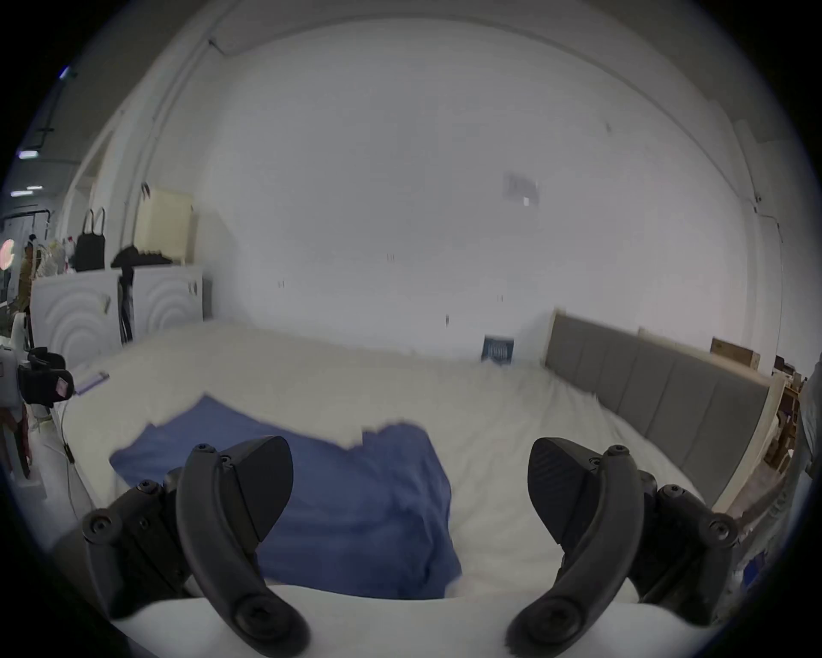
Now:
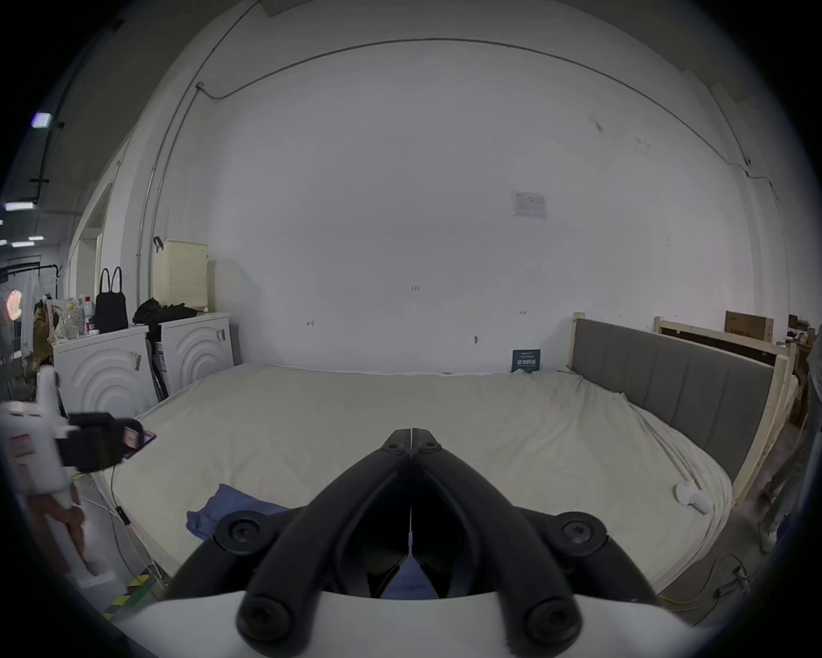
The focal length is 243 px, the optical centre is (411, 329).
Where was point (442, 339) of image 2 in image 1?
[412, 315]
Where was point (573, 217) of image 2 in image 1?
[567, 211]
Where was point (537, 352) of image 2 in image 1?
[510, 342]
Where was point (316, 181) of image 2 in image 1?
[308, 142]
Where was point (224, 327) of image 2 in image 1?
[197, 279]
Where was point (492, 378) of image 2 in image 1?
[457, 364]
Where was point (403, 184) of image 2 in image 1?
[394, 154]
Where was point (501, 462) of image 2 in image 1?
[444, 447]
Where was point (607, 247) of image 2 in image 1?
[598, 248]
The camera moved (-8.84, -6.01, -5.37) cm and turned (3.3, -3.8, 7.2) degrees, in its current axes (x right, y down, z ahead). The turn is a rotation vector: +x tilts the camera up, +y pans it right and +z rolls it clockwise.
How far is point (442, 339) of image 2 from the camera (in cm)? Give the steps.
In image 1: (412, 315)
Lens distortion: small
Without the rotation = (412, 315) rotated by (-3.3, 3.8, -7.2) degrees = (427, 328)
Disparity in x = 427 - 442 = -15 px
Pixels from centre = 427 - 411 = 16 px
Depth = (focal length * move right - pixels from centre * move ahead) / disparity = (243 * (-8.84) - 16 * (-5.37)) / (-15) = (-2148.12 - (-85.92)) / (-15) = -2062.2 / (-15) = 137.5 cm
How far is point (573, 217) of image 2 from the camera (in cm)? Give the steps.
In image 1: (567, 211)
Lens distortion: too large to triangulate
Estimated depth ~ 118.7 cm
